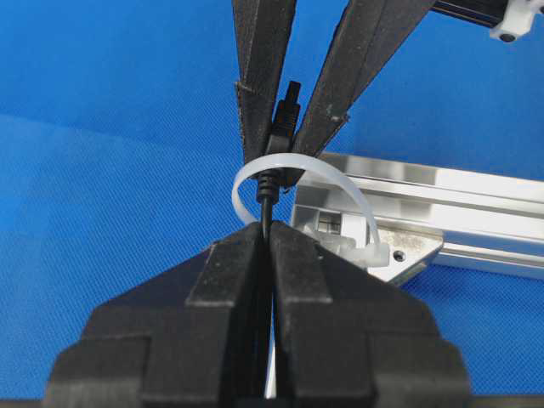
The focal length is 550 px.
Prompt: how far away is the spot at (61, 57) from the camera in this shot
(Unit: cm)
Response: 27 cm

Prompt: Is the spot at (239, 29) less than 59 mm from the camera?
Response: no

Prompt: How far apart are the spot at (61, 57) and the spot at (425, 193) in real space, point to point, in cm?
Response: 19 cm

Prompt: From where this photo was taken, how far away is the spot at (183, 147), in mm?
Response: 247 mm

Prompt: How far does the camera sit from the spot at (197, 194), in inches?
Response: 9 in

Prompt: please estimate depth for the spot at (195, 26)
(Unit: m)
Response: 0.29 m

